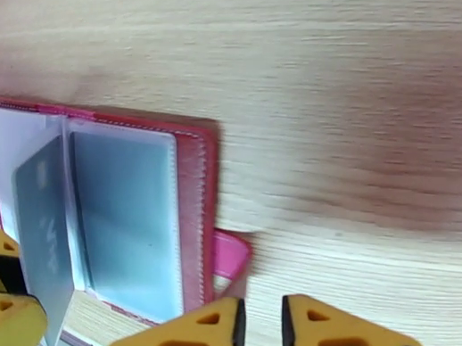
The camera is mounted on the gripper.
Fingertips to the card holder @ 193,201, what's the distance? No need to be exact. The separation between the fingertips and the card holder @ 193,201 measures 6 centimetres.
On which side, left or right, of the fingers is the dark credit card @ 44,226? Compared with the jaws, the dark credit card @ 44,226 is off to the left.
how far do the fingers have to go forward to get to the dark credit card @ 44,226
No need to be exact. For the fingertips to be even with the dark credit card @ 44,226, the arm must advance 4 centimetres.
